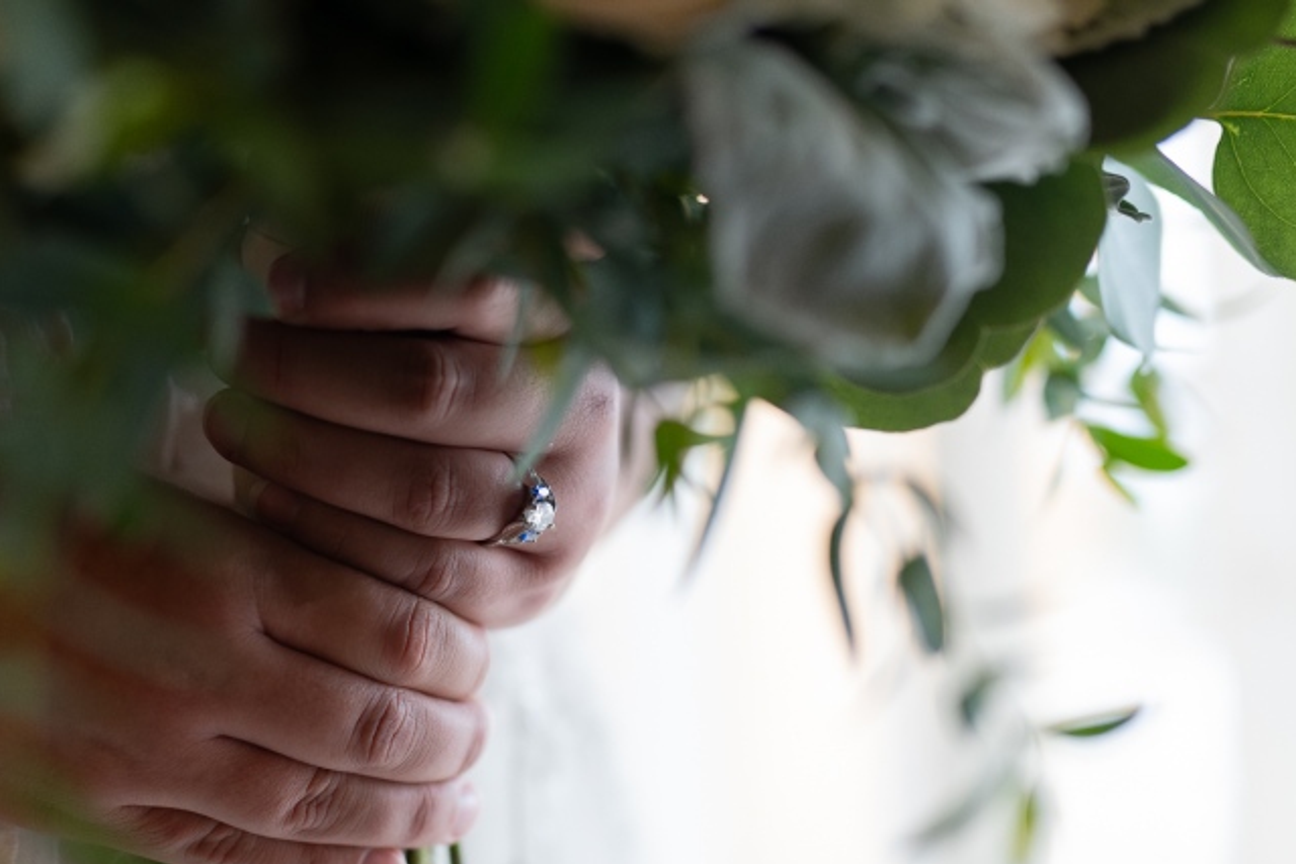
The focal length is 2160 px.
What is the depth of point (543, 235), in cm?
32.4
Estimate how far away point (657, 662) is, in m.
0.79
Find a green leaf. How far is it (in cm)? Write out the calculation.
Location: (1132, 272)
Opposite edges: (1132, 347), (1135, 179)
Size in the image = √((1135 - 1132)² + (347 - 179)²) = 168 px
True size ≈ 3.2 cm
Depth = focal length × true size / size in the image = 2160 × 3.2 / 168 = 41.1 cm
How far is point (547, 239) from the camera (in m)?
0.32
